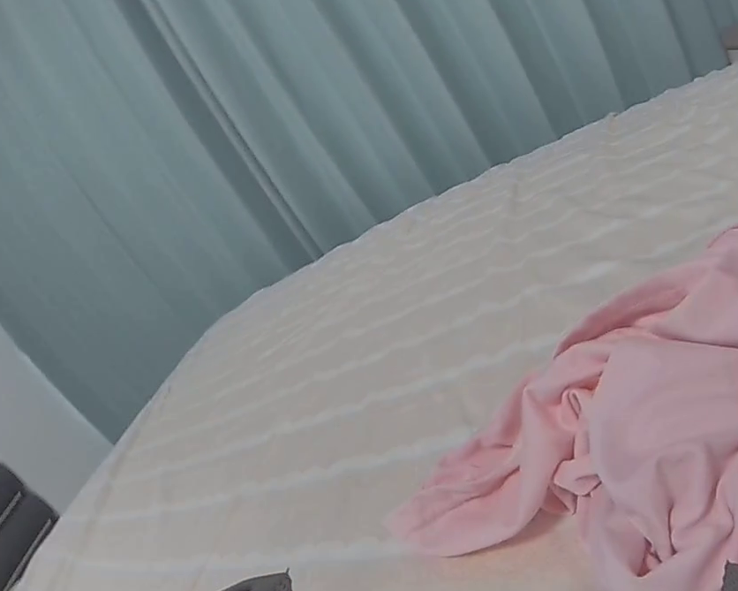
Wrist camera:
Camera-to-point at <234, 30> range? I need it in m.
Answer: 1.22 m.
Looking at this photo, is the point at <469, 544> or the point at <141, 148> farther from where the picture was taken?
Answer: The point at <141, 148>.
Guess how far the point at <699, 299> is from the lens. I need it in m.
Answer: 0.15 m.
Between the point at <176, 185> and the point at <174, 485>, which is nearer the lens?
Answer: The point at <174, 485>.
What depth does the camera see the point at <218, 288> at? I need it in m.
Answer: 1.58 m.
